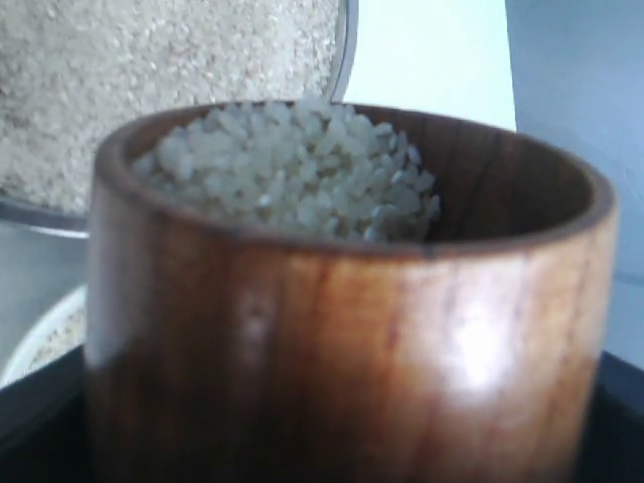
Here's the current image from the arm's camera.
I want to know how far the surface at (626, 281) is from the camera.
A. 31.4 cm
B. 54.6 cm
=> B. 54.6 cm
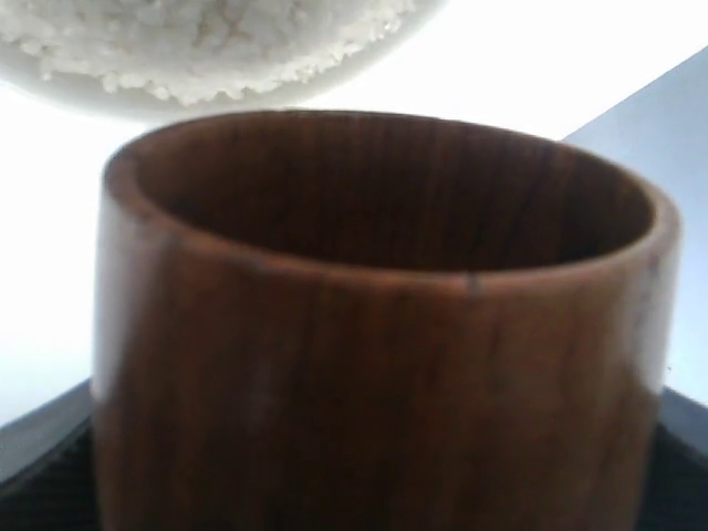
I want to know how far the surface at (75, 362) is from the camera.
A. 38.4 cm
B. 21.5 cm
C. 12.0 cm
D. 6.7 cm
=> A. 38.4 cm
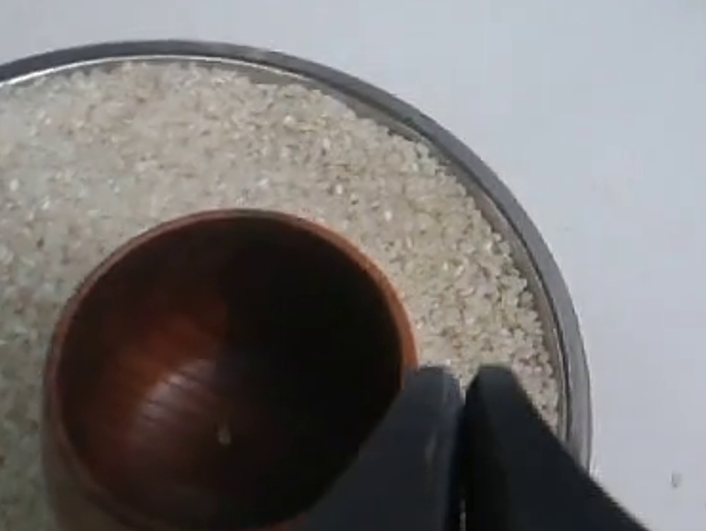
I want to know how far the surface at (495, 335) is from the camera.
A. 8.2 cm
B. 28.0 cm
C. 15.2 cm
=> B. 28.0 cm
